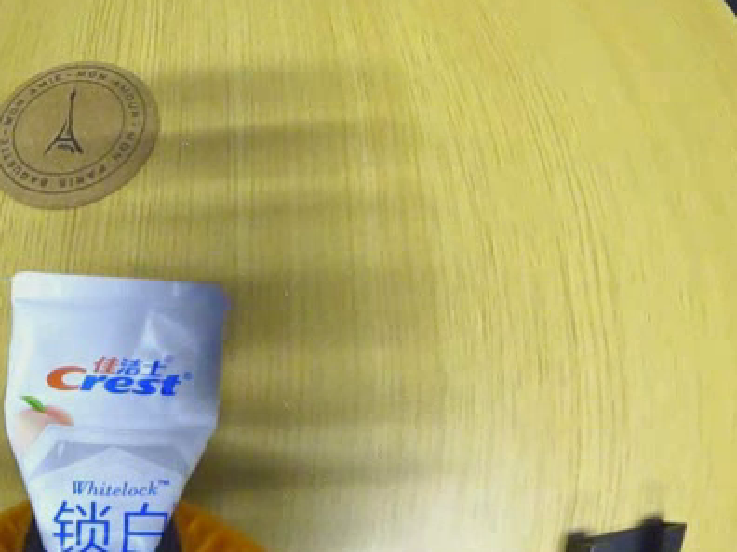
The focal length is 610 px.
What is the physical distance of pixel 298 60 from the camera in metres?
0.295

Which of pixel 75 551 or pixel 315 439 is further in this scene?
pixel 315 439

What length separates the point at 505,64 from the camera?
310mm

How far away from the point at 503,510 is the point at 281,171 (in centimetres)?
19.5

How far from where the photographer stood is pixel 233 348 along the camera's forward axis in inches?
9.47

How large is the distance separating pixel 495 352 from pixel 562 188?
0.096m

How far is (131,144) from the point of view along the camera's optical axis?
26.4 centimetres

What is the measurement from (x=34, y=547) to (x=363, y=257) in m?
0.187

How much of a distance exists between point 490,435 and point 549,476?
0.037 m

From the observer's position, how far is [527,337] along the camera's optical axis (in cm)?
25.8

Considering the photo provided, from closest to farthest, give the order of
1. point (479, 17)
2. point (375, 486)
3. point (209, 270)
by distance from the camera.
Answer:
1. point (375, 486)
2. point (209, 270)
3. point (479, 17)

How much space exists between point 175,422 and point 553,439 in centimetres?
18.0

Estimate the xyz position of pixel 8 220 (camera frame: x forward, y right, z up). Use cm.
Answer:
(24.6, -17.0, 3.1)

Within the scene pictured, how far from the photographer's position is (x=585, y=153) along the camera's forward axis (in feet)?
0.968

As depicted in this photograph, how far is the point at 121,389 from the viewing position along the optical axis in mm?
120

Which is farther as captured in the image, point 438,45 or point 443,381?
point 438,45

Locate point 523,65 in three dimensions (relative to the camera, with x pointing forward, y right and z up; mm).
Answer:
(311, 98, 123)

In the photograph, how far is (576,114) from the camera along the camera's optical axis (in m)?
0.303

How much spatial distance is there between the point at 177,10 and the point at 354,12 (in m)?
0.103

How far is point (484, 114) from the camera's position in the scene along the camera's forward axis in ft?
0.971

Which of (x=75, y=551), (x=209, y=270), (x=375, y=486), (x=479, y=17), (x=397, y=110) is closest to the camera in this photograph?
(x=75, y=551)

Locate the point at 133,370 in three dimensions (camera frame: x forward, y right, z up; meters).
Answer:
(0.122, -0.050, -0.024)

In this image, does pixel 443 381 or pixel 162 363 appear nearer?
pixel 162 363
